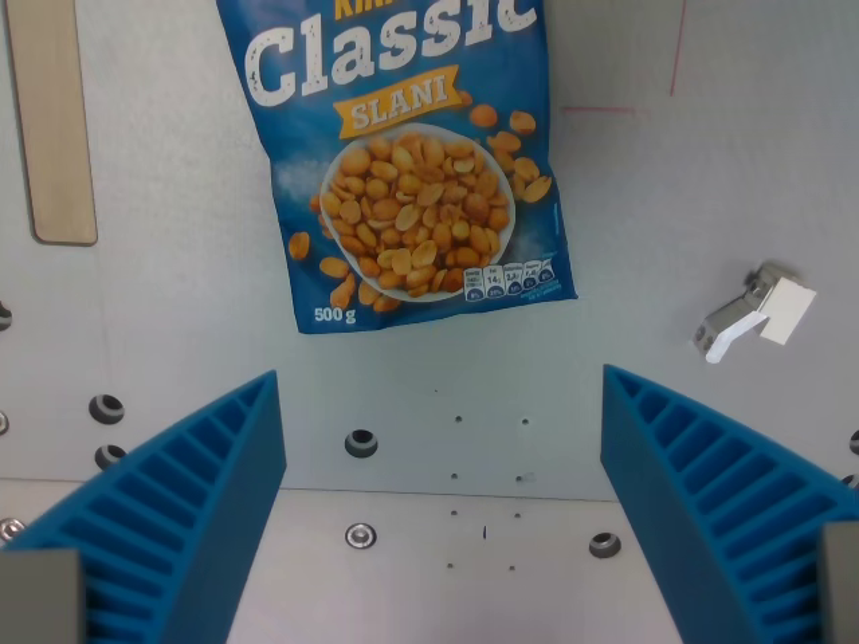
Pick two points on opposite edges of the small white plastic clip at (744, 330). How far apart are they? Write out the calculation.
Physical size ≈ 7.3 cm
Endpoints: (712, 363), (797, 277)
Size in the image = √((797 − 712)² + (363 − 277)²) = 121 px
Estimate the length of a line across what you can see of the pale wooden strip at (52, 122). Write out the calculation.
Physical size ≈ 3.9 cm
Endpoints: (18, 126), (85, 119)
Size in the image = √((85 − 18)² + (126 − 119)²) = 67 px
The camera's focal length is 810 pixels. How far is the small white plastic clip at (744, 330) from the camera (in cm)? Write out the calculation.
Depth = focal length × physical size ÷ size in the image = 810 × 7.3 ÷ 121 = 48.9 cm
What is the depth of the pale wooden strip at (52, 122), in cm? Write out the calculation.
Depth = focal length × physical size ÷ size in the image = 810 × 3.9 ÷ 67 = 47.1 cm
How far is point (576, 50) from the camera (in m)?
0.45
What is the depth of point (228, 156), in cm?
47.7
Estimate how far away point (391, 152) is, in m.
0.42
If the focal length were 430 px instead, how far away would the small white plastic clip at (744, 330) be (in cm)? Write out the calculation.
Depth = focal length × physical size ÷ size in the image = 430 × 7.3 ÷ 121 = 25.9 cm
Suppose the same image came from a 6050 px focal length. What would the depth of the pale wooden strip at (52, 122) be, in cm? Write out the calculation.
Depth = focal length × physical size ÷ size in the image = 6050 × 3.9 ÷ 67 = 352.2 cm
